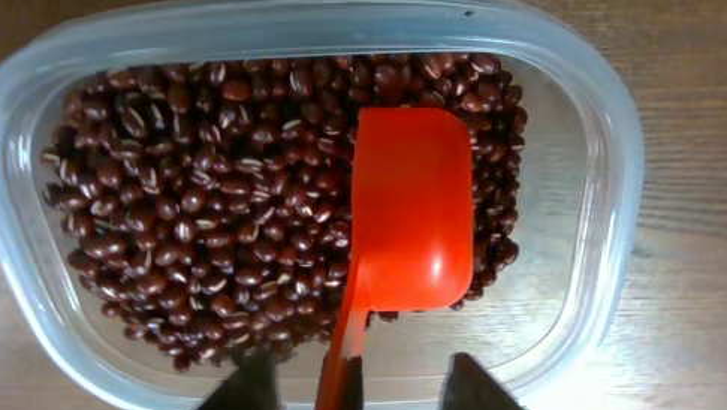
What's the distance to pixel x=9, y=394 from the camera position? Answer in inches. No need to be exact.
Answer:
10 inches
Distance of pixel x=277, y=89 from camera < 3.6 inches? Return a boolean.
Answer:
false
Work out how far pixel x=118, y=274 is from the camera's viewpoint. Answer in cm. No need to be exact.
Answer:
14 centimetres
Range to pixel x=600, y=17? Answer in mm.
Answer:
165 millimetres
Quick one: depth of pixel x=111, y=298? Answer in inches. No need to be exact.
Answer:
6 inches
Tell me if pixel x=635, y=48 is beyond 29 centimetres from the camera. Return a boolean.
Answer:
false
